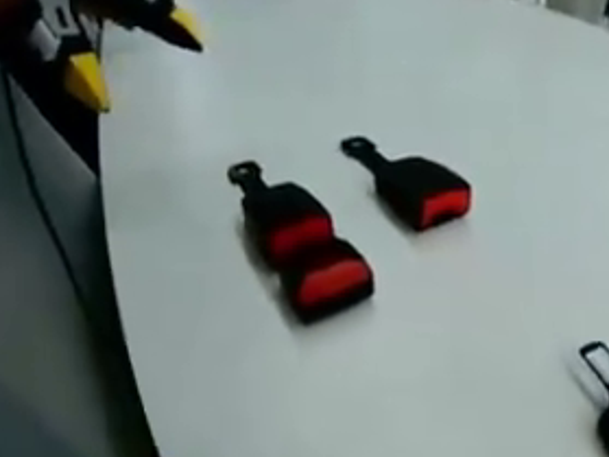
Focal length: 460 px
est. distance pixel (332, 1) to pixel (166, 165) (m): 0.892
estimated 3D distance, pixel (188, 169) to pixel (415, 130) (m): 0.237
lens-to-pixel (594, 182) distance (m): 0.376
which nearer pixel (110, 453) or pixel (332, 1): pixel (110, 453)
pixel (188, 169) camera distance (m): 0.452
